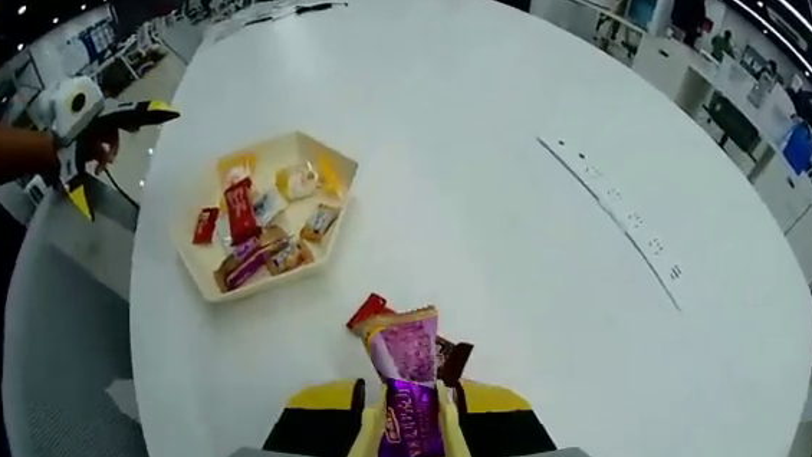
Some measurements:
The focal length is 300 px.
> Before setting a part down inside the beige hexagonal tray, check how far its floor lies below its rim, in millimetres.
26
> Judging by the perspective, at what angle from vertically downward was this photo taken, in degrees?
36
